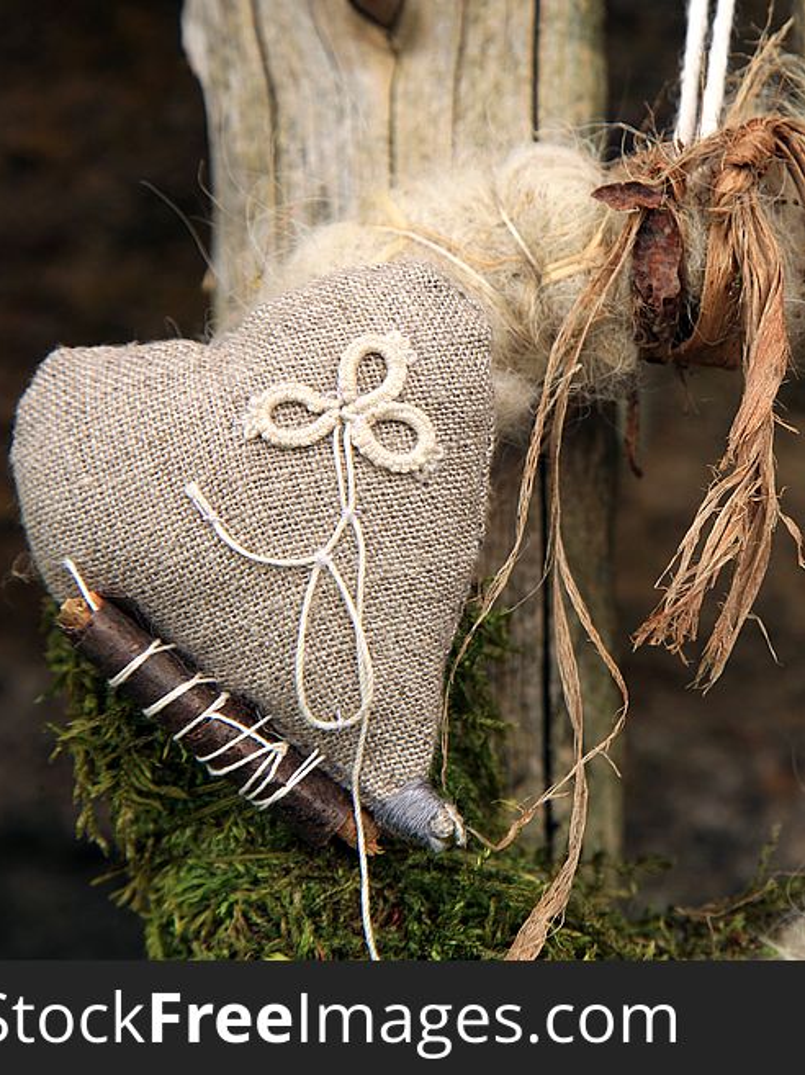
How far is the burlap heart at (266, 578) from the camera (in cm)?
37.8
